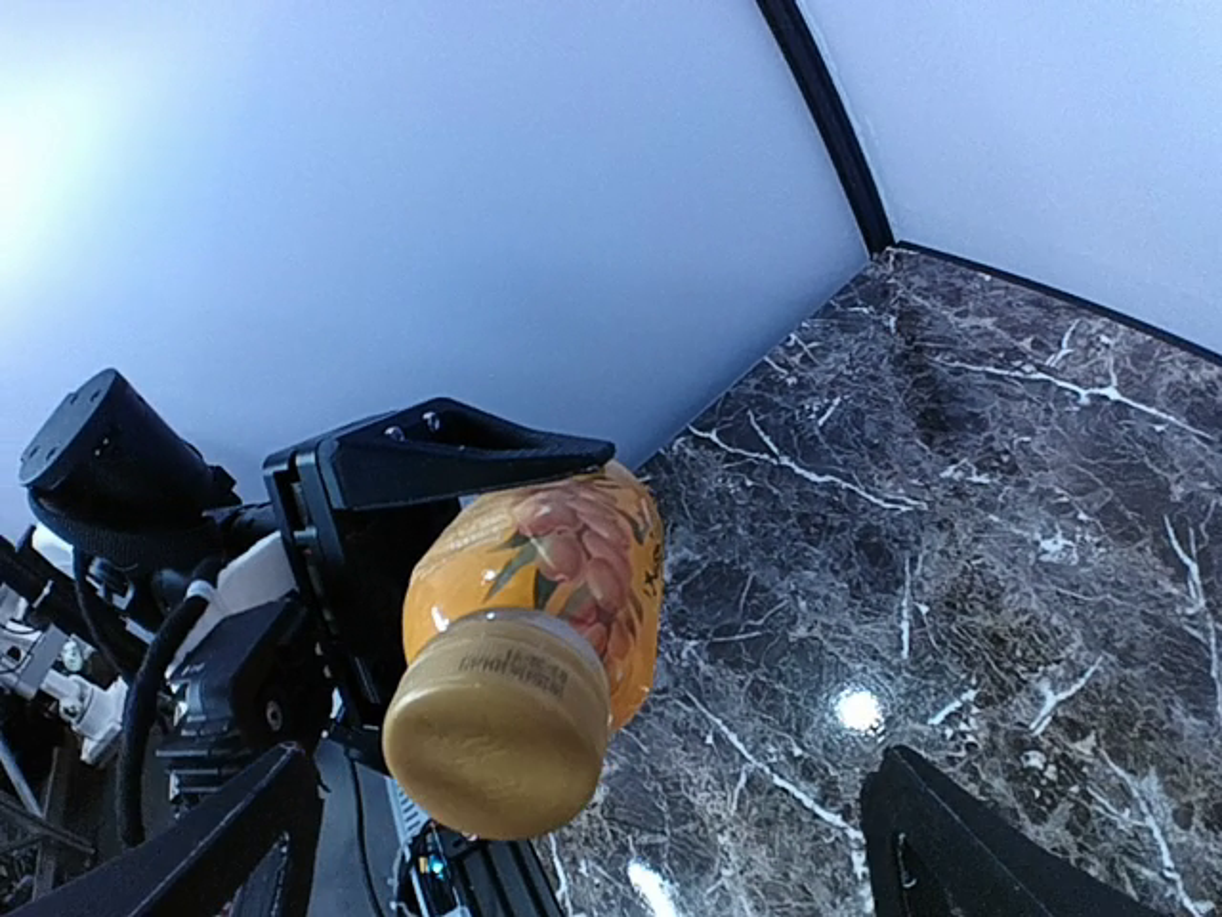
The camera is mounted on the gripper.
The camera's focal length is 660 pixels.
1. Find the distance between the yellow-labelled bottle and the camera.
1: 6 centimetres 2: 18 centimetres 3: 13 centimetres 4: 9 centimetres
3
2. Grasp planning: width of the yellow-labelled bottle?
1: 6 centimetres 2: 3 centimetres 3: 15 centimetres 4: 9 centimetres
1
